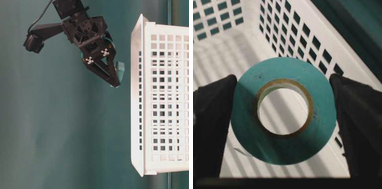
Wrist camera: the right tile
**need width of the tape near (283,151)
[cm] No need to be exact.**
5 cm

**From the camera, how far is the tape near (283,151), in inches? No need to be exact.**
5 in

